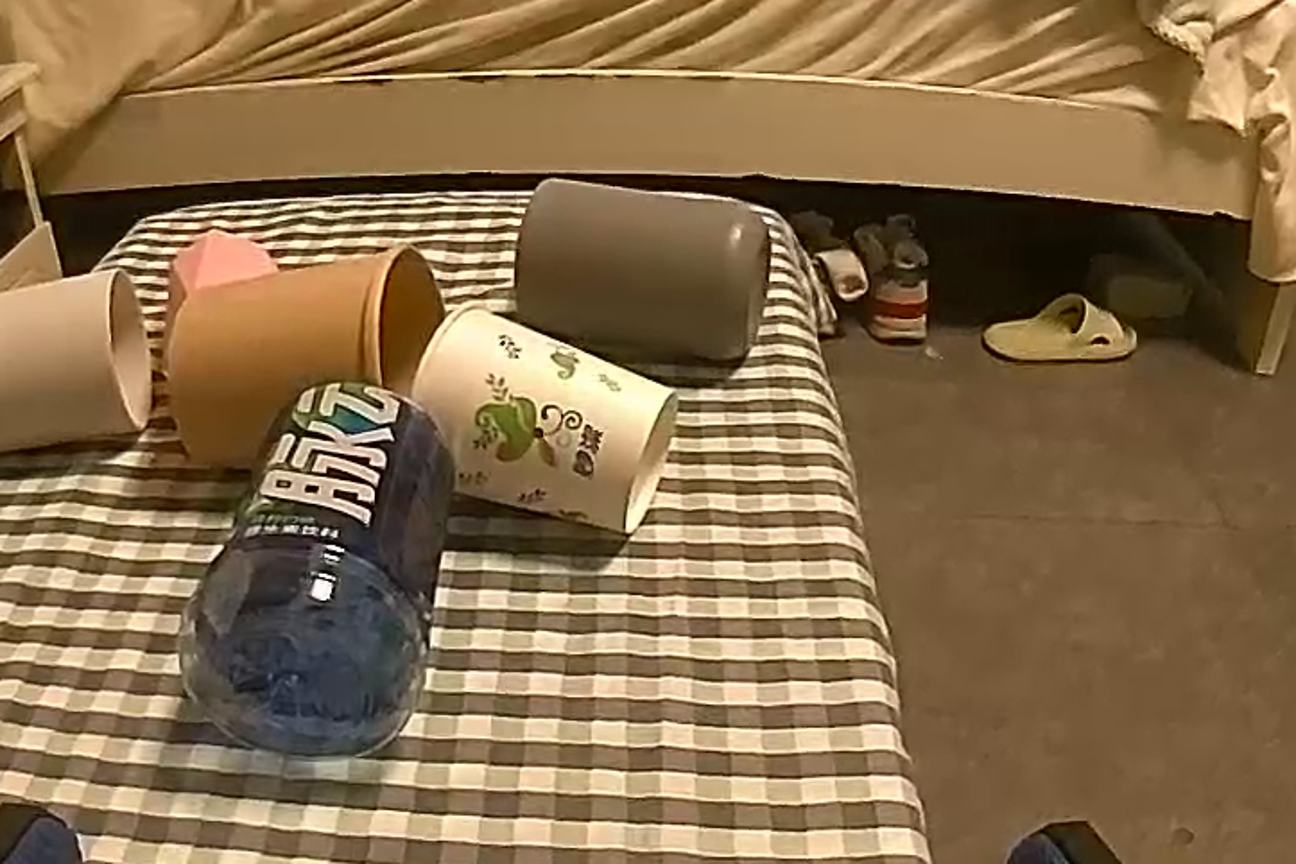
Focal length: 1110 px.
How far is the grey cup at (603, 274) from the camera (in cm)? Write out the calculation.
Physical size: about 10.8 cm
Endpoints: (515, 264), (766, 294)
Size in the image = sqrt((766 - 515)^2 + (294 - 264)^2) = 253 px
Distance from the camera = focal length * physical size / size in the image = 1110 * 10.8 / 253 = 47.4 cm
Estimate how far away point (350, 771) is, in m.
0.313
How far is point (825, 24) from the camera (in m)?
1.245
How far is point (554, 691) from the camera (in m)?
0.337
